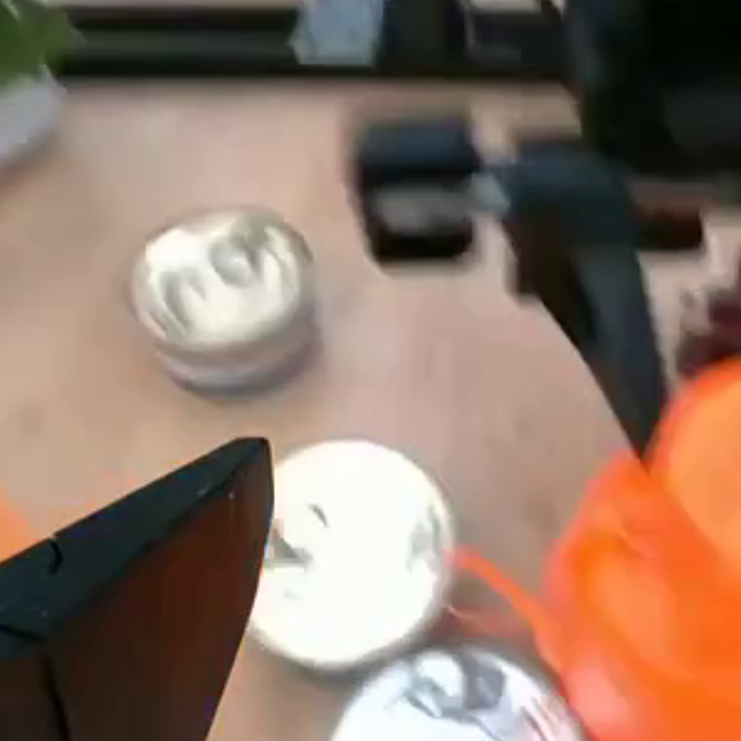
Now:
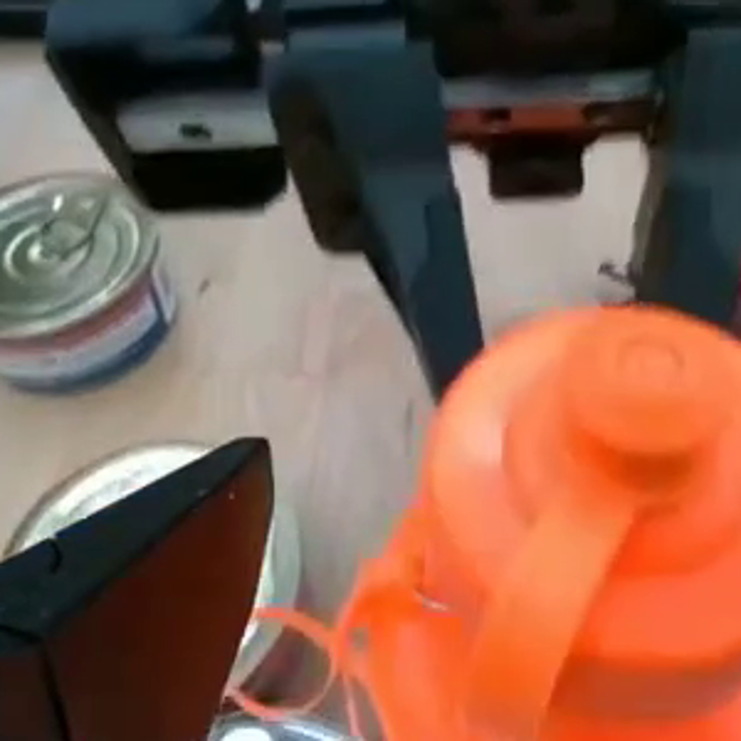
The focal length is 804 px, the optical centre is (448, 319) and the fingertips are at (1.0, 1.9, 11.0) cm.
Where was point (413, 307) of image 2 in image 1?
[612, 354]
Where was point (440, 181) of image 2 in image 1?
[630, 264]
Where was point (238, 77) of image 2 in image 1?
[456, 175]
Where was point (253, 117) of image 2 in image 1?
[464, 203]
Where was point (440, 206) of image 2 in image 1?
[632, 283]
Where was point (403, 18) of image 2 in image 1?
[600, 148]
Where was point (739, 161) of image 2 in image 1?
out of view
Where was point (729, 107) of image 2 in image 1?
out of view
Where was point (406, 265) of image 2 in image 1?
[607, 323]
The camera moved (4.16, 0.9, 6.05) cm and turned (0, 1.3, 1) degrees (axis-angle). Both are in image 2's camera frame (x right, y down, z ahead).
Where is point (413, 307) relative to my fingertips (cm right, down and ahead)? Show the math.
Same point in image 1: (612, 354)
Lens distortion: small
Corrected for the turn = (612, 354) rotated by (0, -1.3, -1) degrees = (594, 351)
Parallax in x = 594 - 413 = 181 px
Pixels from centre = 594 - 448 = 146 px
Depth = (focal length * move right - pixels from centre * move ahead) / parallax = (804 * 4.16 - 146 * 6.05) / 181 = (3344.64 - 883.3) / 181 = 2461.34 / 181 = 13.6 cm
Right of the camera = (x - centre x) * depth / focal length = (413 - 448) * 13.6 / 804 = -0.6 cm
Down from the camera = (y - centre y) * depth / focal length = (307 - 319) * 13.6 / 804 = -0.2 cm
From the fingertips = (right, down, depth) - fingertips = (-0.6, -0.2, 13.6) - (1.0, 1.9, 11.0) = (-1.6, -2.1, 2.6) cm
Between the fingers? no
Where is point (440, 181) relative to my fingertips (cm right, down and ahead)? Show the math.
Same point in image 1: (630, 264)
Lens distortion: small
Corrected for the turn = (630, 264) rotated by (0, -1.3, -1) degrees = (610, 261)
Parallax in x = 610 - 440 = 170 px
Pixels from centre = 610 - 448 = 162 px
Depth = (focal length * move right - pixels from centre * move ahead) / parallax = (804 * 4.16 - 162 * 6.05) / 170 = (3344.64 - 980.1) / 170 = 2364.54 / 170 = 13.9 cm
Right of the camera = (x - centre x) * depth / focal length = (440 - 448) * 13.9 / 804 = -0.1 cm
Down from the camera = (y - centre y) * depth / focal length = (181 - 319) * 13.9 / 804 = -2.4 cm
From the fingertips = (right, down, depth) - fingertips = (-0.1, -2.4, 13.9) - (1.0, 1.9, 11.0) = (-1.1, -4.3, 2.9) cm
Between the fingers? no
